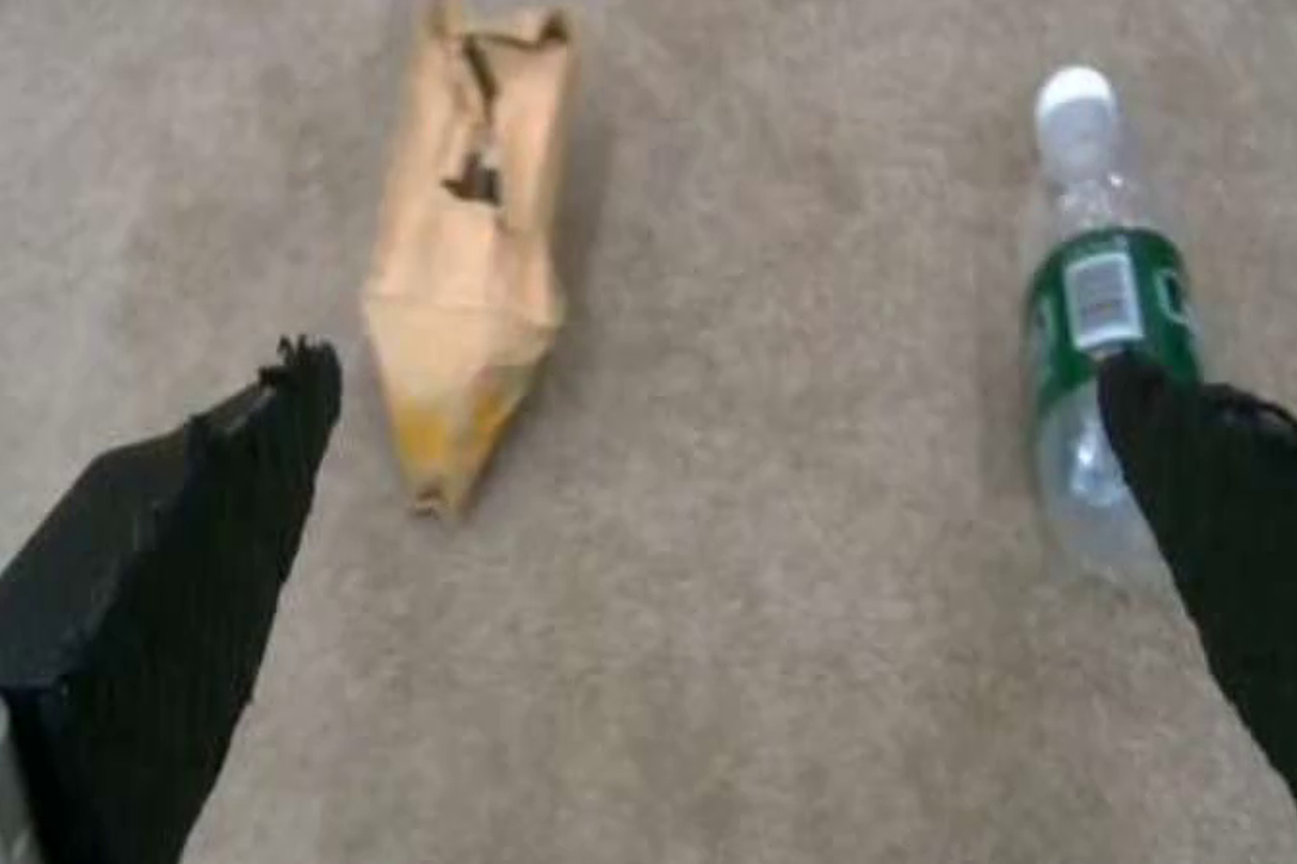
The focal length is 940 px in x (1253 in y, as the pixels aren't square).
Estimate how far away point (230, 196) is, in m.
0.493
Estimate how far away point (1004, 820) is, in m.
0.309
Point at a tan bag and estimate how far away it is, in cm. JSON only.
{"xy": [464, 296], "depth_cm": 37.5}
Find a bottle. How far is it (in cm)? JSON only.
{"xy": [1108, 290], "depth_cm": 32.1}
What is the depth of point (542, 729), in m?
0.343
